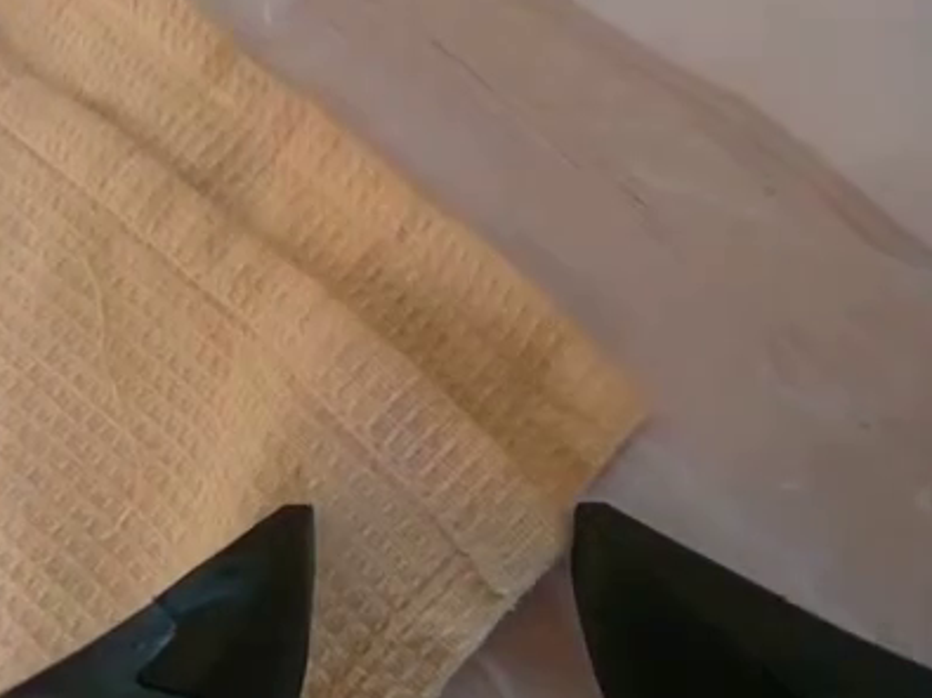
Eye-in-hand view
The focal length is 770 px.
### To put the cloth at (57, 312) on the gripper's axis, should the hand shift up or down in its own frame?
Up.

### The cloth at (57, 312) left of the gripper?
Yes.

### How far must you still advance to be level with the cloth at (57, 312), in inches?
1.8 inches.

